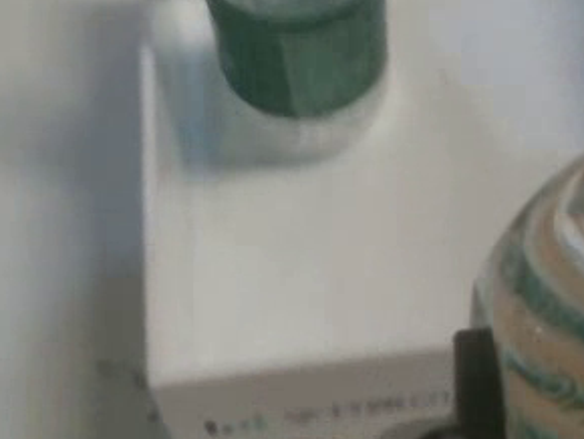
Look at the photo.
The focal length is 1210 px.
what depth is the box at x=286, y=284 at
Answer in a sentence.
Its depth is about 0.438 meters.
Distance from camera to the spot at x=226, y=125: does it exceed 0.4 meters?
yep
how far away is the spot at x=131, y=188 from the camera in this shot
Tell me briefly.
Depth: 0.466 meters.
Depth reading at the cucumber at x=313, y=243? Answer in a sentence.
The camera can't see the cucumber from here.
